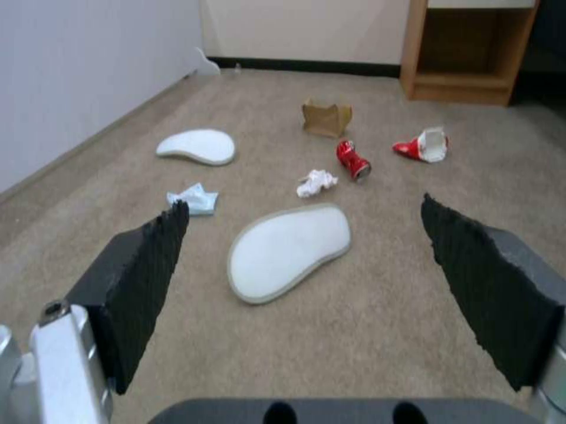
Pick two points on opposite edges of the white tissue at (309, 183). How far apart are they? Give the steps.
True size ~ 10.5 cm
Edges: (296, 190), (331, 174)
Size in pixels = sqrt((331 - 296)**2 + (190 - 174)**2) = 38 px
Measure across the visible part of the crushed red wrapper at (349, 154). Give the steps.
True size ~ 11.1 cm
Edges: (340, 142), (364, 175)
Size in pixels = sqrt((364 - 340)**2 + (175 - 142)**2) = 41 px
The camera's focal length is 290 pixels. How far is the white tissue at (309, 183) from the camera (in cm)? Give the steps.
Depth = focal length * true size / size in pixels = 290 * 10.5 / 38 = 80.1 cm
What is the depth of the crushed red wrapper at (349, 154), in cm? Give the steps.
Depth = focal length * true size / size in pixels = 290 * 11.1 / 41 = 78.5 cm
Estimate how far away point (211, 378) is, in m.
0.425
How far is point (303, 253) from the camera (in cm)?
55.3
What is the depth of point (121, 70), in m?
1.101
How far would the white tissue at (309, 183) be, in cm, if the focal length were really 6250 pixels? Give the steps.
Depth = focal length * true size / size in pixels = 6250 * 10.5 / 38 = 1727.0 cm
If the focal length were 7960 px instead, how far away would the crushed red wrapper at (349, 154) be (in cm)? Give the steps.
Depth = focal length * true size / size in pixels = 7960 * 11.1 / 41 = 2155.0 cm
